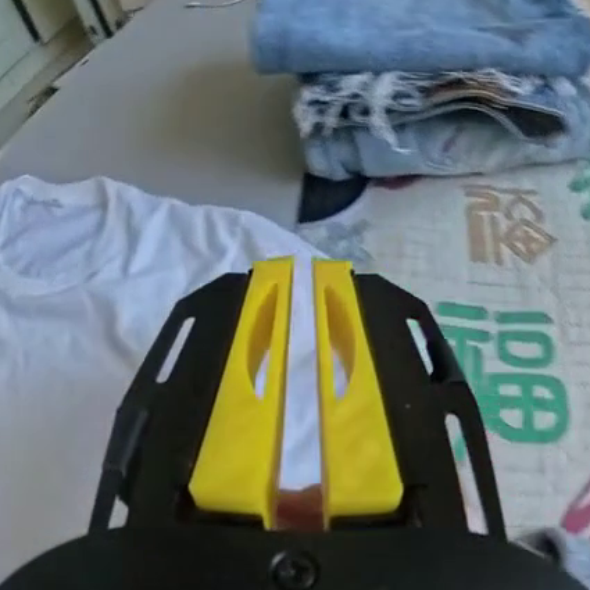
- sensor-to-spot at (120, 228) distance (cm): 37.1
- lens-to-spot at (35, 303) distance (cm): 34.4
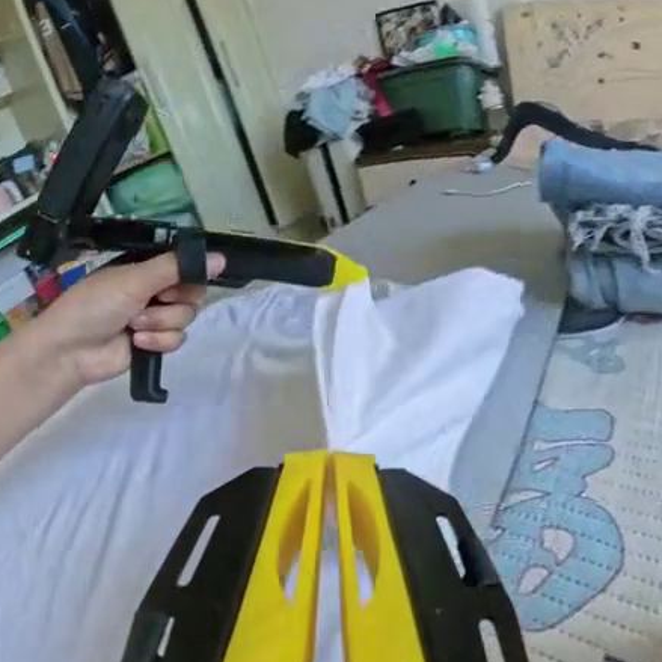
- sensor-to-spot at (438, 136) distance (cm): 205.5
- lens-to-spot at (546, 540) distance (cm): 21.4
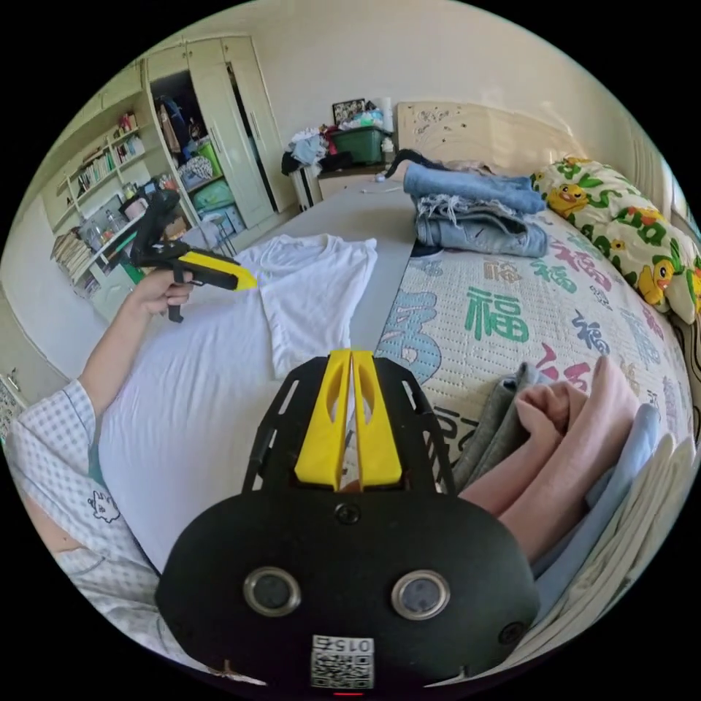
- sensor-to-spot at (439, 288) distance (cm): 32.6
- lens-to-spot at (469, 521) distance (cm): 4.0
